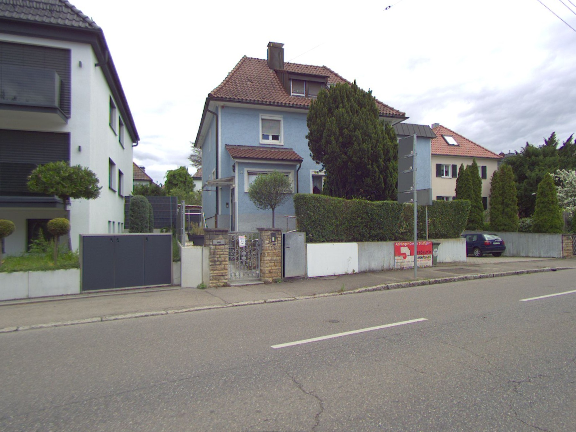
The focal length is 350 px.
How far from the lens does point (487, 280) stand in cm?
1021

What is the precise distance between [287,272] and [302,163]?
10025mm

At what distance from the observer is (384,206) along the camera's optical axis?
1207 centimetres

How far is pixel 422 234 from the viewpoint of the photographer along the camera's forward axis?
580 inches

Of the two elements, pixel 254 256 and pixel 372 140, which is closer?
pixel 254 256

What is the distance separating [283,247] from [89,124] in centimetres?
783

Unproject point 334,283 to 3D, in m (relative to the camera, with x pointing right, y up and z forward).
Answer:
(1.19, -1.66, 9.11)

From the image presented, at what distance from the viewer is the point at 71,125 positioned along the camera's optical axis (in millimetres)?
11167

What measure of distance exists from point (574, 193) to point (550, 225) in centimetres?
553

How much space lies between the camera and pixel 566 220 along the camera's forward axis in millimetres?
22109

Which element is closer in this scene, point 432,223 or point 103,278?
point 103,278

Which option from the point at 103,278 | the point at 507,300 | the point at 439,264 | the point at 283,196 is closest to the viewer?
the point at 507,300

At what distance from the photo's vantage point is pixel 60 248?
10.1 m

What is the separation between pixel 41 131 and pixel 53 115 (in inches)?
32.8

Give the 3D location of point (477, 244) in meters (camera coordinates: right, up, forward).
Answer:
(11.20, -1.64, 21.49)

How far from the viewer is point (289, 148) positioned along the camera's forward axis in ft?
61.3

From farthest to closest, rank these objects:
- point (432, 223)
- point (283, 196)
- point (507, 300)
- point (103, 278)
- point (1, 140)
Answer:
point (283, 196) → point (432, 223) → point (1, 140) → point (103, 278) → point (507, 300)

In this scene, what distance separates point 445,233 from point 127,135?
19.3 m

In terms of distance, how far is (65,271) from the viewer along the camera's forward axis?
748cm

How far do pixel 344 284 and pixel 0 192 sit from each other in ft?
32.1

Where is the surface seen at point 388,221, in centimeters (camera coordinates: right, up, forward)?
(347, -18, 1239)

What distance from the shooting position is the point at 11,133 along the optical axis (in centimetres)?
1086
